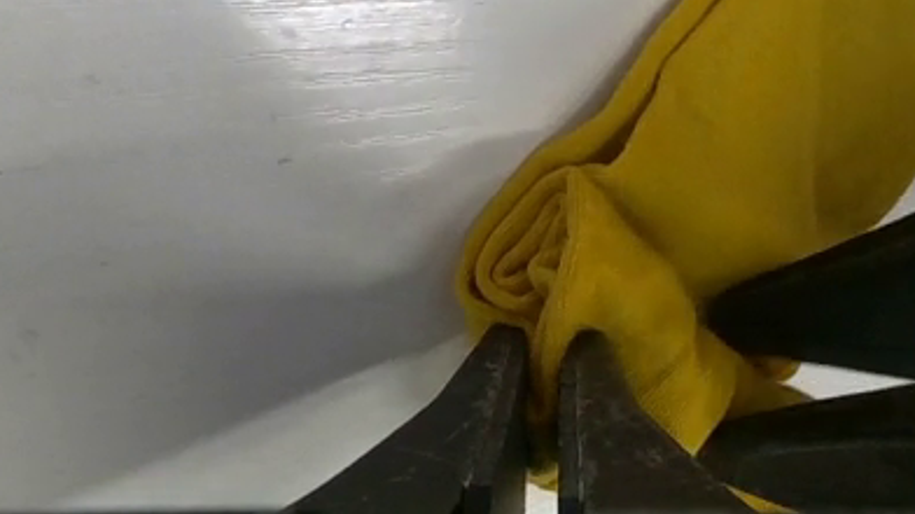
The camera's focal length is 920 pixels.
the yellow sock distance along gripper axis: 0.055 metres
